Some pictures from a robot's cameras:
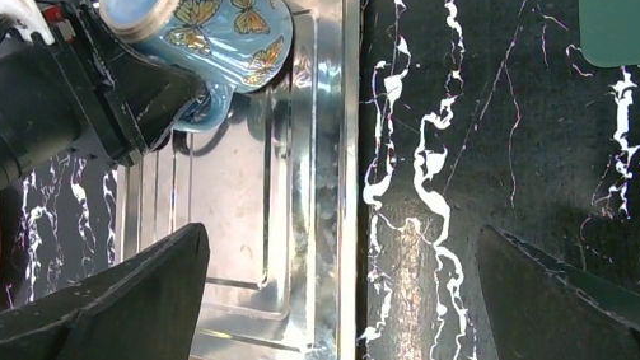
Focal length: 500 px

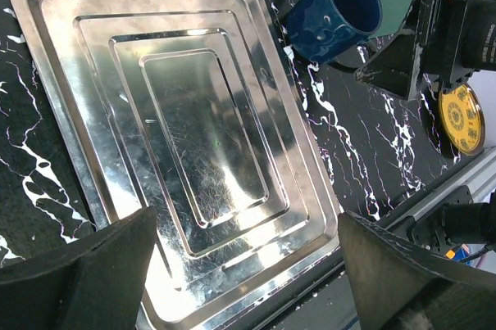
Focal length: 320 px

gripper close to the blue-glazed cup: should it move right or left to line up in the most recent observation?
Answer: Right
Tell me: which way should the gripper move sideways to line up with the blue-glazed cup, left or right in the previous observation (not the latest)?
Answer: Left
